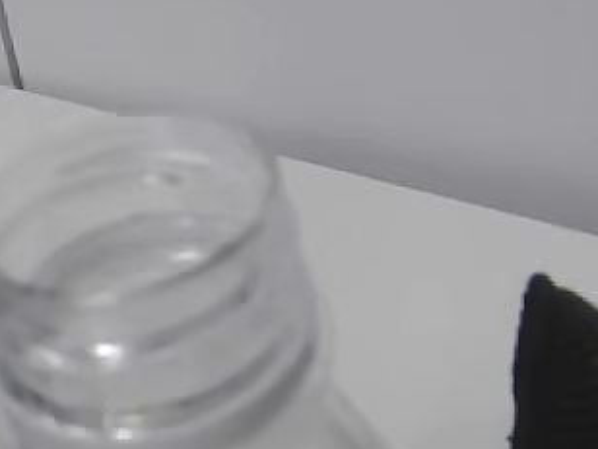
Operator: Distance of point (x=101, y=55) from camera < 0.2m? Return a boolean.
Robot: False
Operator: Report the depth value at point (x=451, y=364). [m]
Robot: ~0.307m.
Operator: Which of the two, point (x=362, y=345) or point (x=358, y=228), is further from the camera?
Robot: Point (x=358, y=228).
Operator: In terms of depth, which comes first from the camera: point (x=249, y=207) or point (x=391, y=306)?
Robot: Point (x=391, y=306).
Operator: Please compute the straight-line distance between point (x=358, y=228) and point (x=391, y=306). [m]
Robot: ~0.046m.
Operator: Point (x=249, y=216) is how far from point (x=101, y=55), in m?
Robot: ~0.151m.
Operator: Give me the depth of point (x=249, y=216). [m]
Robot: ~0.380m.
